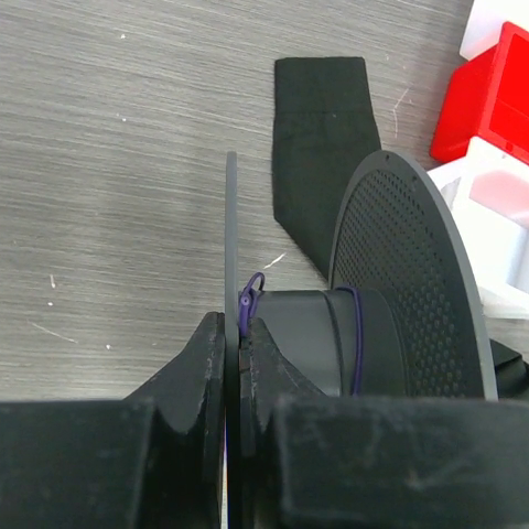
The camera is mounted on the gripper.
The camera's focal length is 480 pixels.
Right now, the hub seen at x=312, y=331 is 0.040 meters from the gripper tips.
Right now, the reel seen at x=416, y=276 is 0.061 meters from the gripper tips.
